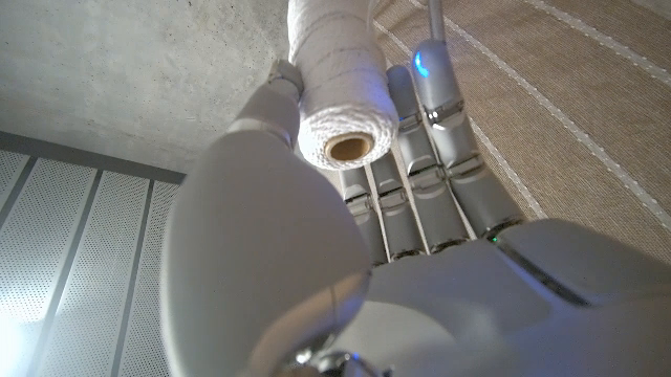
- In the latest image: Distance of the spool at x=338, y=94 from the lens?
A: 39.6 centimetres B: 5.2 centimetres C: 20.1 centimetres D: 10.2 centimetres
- D: 10.2 centimetres
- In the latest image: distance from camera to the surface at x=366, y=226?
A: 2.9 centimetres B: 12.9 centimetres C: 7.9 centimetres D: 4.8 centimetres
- B: 12.9 centimetres
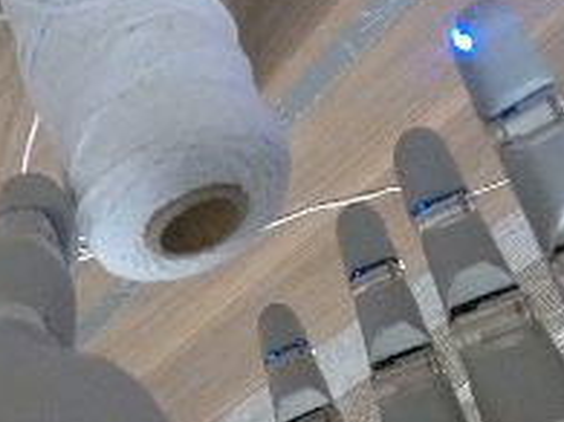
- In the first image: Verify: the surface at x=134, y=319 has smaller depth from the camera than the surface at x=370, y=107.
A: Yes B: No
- B: No
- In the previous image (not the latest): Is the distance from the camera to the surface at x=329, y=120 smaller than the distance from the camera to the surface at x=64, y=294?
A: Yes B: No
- A: Yes
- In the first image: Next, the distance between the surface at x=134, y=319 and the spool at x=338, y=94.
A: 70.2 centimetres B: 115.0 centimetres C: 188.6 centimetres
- B: 115.0 centimetres
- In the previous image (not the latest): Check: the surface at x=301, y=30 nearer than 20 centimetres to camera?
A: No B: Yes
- B: Yes
